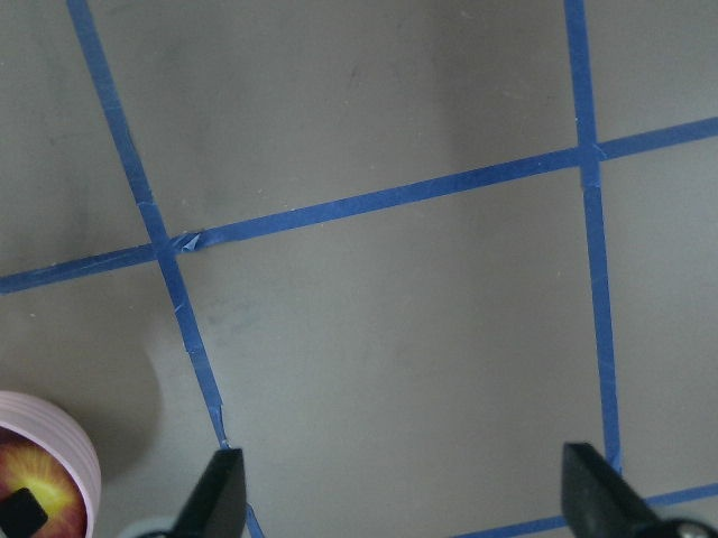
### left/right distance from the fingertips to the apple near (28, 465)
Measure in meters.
0.185 meters to the left.

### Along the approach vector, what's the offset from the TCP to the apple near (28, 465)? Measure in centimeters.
Approximately 10.0 centimeters.

